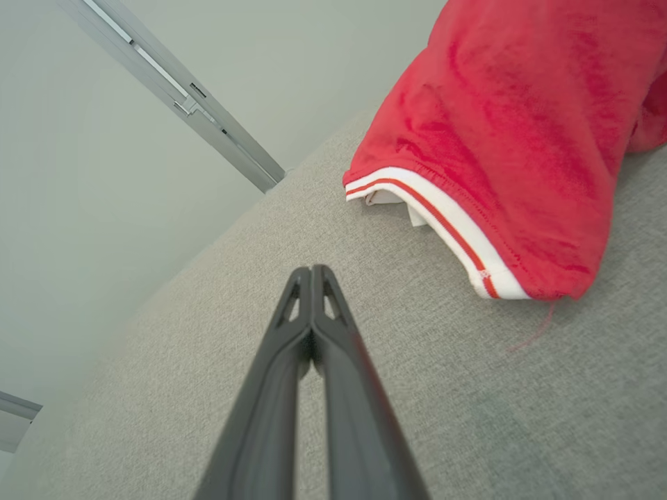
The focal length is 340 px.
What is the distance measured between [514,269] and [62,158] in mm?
722

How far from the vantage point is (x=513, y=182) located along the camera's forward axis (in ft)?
0.525

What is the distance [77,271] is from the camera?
2.246 ft

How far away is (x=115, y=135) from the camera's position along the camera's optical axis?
0.579 meters

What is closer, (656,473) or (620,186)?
(656,473)

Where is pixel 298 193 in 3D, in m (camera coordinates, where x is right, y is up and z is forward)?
(-0.036, 0.058, 0.350)

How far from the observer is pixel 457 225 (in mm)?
179

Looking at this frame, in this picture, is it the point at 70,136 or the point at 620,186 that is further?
the point at 70,136

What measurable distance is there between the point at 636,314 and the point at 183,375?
30.7 centimetres

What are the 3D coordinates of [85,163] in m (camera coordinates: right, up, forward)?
(-0.459, 0.161, 0.584)

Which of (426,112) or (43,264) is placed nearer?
(426,112)

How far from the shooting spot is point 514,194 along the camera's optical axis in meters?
0.159

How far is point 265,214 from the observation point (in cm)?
36.5

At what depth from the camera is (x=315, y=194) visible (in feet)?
1.074

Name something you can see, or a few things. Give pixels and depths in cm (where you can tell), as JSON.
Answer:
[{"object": "garment", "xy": [515, 131], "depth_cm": 16.3}, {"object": "loose red thread", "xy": [547, 320]}]

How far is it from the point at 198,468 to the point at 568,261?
0.249 metres

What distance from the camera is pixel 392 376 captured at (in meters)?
0.182

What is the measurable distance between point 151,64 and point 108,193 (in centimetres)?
25.5
